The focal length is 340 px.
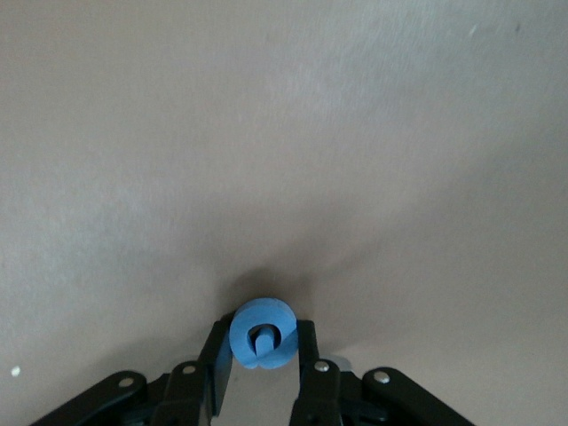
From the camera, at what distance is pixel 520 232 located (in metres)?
0.149

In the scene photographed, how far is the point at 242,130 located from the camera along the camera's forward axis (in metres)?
0.145

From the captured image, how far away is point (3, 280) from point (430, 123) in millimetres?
205

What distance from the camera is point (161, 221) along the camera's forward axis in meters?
0.152

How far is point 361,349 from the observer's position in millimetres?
160

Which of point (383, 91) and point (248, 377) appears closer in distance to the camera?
point (383, 91)

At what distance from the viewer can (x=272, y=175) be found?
0.485 ft

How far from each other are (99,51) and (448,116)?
0.148 m

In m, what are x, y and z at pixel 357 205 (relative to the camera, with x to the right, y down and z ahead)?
(0.031, -0.004, 0.149)

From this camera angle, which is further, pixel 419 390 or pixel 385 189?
pixel 385 189

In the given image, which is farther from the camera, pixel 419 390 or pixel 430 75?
pixel 430 75

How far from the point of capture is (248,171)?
14.8cm

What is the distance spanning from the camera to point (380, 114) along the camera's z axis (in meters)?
0.143

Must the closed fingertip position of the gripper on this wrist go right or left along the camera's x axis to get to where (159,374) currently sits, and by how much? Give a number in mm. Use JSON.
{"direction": "left", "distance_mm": 50}

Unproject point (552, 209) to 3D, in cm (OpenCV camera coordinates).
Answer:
(11.5, -0.2, 14.7)

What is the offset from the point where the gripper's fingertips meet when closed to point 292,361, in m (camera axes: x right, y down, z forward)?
(0.014, 0.010, -0.003)

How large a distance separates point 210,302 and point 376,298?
0.249 feet

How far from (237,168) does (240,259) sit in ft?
0.133

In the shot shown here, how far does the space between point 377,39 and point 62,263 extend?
16.9 cm

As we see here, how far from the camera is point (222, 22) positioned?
0.139 m

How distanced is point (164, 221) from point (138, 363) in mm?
72

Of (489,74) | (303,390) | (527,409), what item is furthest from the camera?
(527,409)

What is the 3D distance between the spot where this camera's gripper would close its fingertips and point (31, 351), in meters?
0.112

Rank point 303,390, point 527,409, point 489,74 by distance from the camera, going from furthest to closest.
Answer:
point 527,409, point 489,74, point 303,390

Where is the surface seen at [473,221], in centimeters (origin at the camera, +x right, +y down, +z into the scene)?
(8.2, 0.3, 14.9)

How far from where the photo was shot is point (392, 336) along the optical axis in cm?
15.8

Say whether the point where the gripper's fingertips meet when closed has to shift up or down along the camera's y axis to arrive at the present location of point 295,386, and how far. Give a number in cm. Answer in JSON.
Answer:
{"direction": "down", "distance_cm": 2.2}
